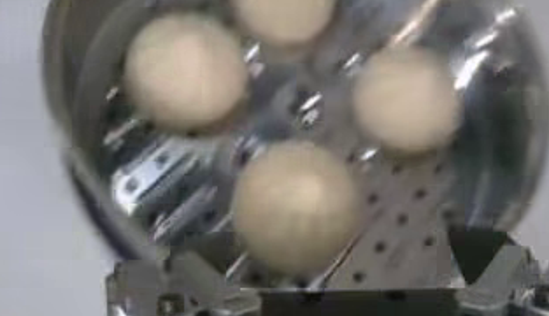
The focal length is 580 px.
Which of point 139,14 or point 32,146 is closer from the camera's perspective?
point 139,14

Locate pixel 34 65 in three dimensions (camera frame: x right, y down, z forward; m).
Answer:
(-0.224, -0.087, 0.558)

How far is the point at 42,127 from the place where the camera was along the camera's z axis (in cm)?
53.2

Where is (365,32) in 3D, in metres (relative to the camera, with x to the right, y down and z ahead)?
(0.069, -0.095, 0.428)

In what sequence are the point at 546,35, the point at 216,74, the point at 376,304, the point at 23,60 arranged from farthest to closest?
1. the point at 546,35
2. the point at 23,60
3. the point at 216,74
4. the point at 376,304

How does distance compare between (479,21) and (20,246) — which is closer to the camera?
(479,21)

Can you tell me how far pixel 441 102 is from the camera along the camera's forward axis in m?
0.371

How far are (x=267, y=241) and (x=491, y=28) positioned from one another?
214 mm

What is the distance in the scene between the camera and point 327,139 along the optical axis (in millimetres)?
387

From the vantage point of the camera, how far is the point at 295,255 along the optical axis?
0.315 meters

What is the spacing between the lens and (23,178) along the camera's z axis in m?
0.509

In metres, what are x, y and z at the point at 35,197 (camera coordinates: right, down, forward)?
(-0.197, 0.032, 0.503)

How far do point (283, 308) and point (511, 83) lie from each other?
0.265 metres

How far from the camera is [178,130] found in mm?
379

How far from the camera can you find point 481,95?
1.267 ft

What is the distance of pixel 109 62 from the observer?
1.281 ft

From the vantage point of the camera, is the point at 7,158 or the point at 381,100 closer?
the point at 381,100

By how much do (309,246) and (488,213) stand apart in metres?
0.112

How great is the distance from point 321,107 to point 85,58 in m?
0.156

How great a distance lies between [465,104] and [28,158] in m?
0.366

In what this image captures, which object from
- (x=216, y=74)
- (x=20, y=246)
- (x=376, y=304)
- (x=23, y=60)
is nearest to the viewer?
(x=376, y=304)

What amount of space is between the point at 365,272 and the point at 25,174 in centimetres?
31.2

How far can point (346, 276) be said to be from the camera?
1.161 feet
